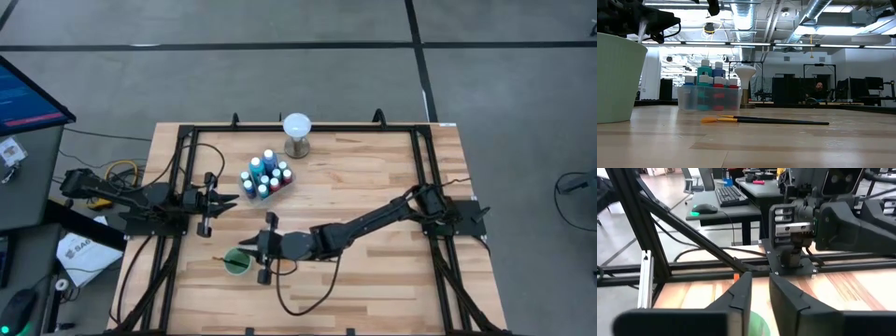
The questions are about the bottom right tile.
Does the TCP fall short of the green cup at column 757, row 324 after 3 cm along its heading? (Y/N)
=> Y.
